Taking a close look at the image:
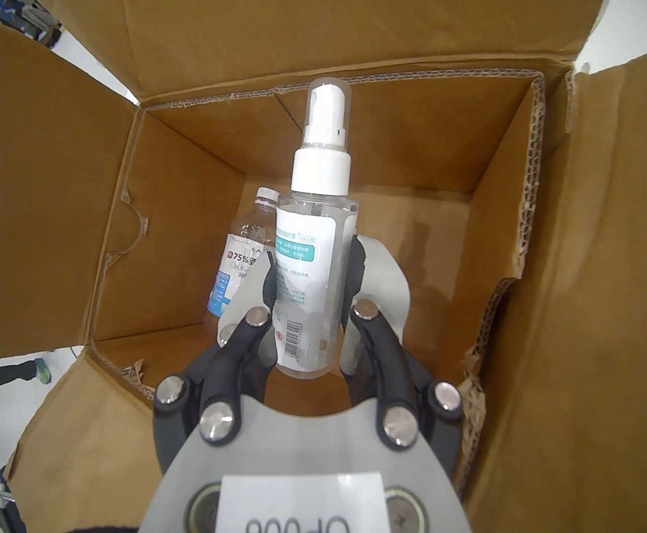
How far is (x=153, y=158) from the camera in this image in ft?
0.73

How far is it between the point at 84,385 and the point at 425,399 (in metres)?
0.26

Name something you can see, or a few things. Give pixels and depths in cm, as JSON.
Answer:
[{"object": "white-capped spray bottle", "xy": [316, 241], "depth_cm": 10.3}, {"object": "open cardboard box", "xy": [75, 202], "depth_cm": 17.7}, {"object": "blue label", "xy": [237, 262], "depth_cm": 26.7}]

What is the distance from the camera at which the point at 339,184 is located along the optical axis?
0.10m

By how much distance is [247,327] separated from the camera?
0.276 ft

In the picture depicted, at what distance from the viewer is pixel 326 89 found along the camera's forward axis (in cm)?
10.1

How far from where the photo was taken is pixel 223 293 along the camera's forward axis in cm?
26.6

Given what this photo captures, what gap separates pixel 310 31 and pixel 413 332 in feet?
0.83

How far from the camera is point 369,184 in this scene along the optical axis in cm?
27.6

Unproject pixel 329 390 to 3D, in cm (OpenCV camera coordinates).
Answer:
(0.5, 12.6, 25.0)

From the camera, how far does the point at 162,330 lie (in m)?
0.28

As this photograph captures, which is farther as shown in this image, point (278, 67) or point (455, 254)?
point (455, 254)

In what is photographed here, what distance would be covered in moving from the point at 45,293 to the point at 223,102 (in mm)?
203

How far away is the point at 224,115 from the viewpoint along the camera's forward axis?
0.19 meters

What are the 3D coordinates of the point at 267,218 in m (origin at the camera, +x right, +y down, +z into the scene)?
(-0.071, -0.058, 0.294)

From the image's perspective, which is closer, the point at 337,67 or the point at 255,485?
the point at 255,485

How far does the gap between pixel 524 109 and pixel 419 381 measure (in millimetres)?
132

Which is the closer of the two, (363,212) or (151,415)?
(151,415)
